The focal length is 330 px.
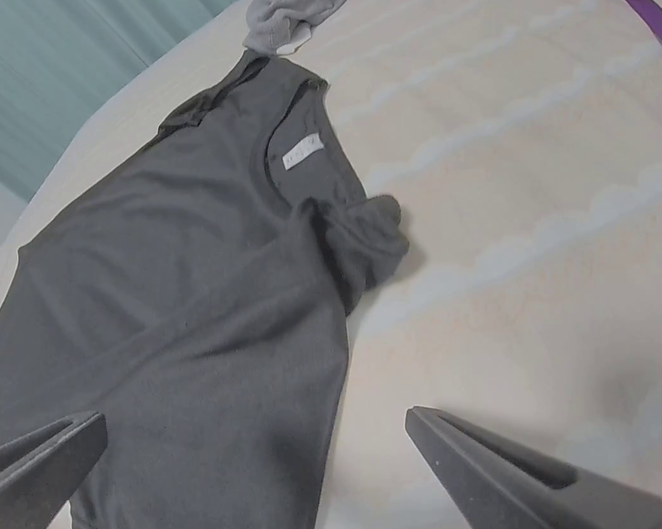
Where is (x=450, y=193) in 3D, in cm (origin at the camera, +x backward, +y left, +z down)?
(-16.0, -5.9, -3.4)

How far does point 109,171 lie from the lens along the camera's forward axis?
1.448 feet

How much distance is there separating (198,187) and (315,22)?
0.981 feet

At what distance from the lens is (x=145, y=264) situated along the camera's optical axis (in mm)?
234

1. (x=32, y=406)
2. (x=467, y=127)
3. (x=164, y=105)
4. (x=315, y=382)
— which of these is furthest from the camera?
(x=164, y=105)

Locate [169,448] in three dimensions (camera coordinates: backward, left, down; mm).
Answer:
(-134, 74, 91)

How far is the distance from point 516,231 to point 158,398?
190 millimetres

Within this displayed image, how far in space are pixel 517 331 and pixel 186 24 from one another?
1.764m

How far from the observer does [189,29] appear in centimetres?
125.1

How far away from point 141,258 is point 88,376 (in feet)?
0.345

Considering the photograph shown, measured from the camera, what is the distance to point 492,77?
191mm

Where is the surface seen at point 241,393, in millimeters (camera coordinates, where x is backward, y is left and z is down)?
(-140, 38, 59)

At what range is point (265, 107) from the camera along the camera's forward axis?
0.289 metres

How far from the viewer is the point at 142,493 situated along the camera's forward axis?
0.123 meters

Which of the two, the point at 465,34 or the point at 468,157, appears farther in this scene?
the point at 465,34

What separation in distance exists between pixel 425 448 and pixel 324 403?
1.84 inches

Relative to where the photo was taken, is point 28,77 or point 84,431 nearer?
point 84,431

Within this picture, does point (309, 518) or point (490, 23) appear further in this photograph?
point (490, 23)

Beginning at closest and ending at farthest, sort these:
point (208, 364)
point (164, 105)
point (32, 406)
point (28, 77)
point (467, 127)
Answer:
point (208, 364) → point (467, 127) → point (32, 406) → point (164, 105) → point (28, 77)

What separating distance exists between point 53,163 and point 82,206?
80.77 inches

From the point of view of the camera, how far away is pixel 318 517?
10.6 centimetres

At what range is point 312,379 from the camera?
0.133 meters

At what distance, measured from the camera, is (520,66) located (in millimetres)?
186
